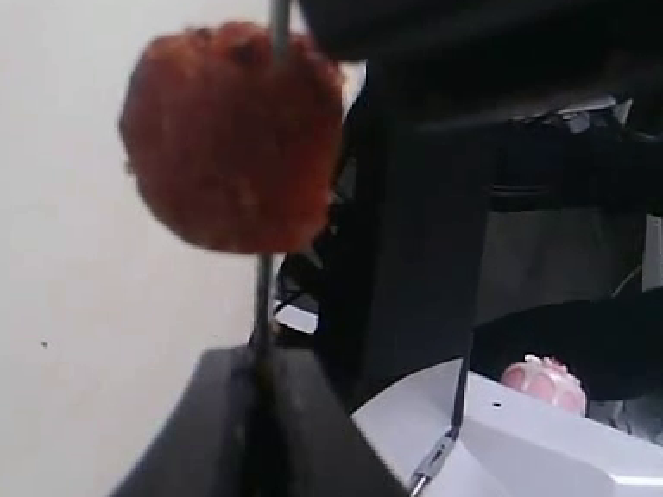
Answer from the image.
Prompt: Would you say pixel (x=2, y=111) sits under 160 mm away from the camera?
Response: no

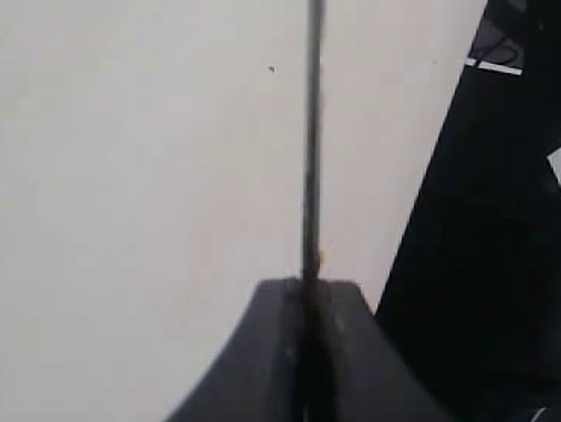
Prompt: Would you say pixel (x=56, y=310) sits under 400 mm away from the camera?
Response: yes

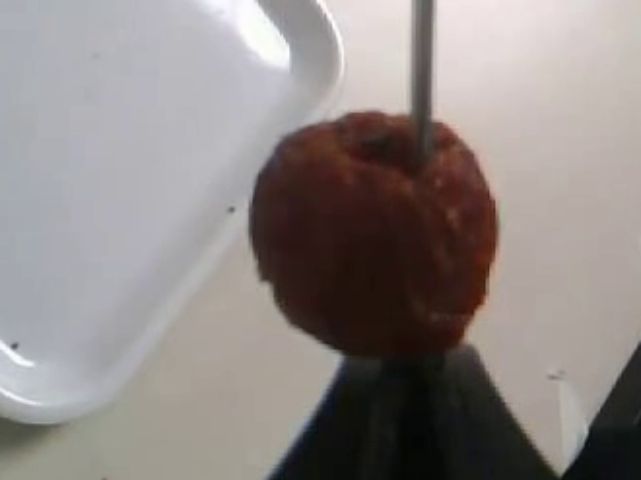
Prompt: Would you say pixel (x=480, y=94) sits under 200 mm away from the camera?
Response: no

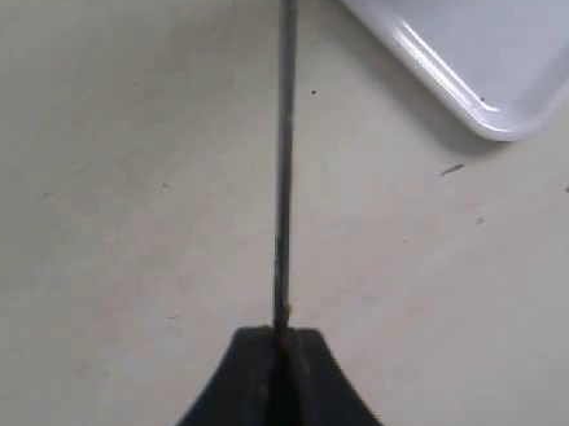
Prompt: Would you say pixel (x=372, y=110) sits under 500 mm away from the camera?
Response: yes

